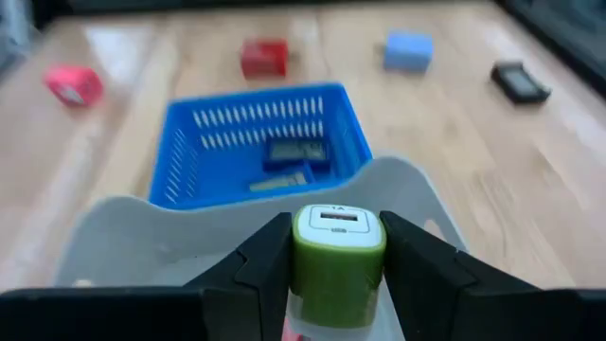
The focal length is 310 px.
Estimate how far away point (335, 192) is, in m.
0.198
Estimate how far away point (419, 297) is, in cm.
7.3
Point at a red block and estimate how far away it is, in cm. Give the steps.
Pixel: (72, 81)
Opposite edges: (72, 66), (72, 105)
Apparent size = 105 - 66 = 39 px
Physical size ≈ 4.2 cm
Depth = focal length · physical size / apparent size = 310 · 4.2 / 39 = 33.4 cm
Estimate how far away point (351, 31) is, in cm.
44.1
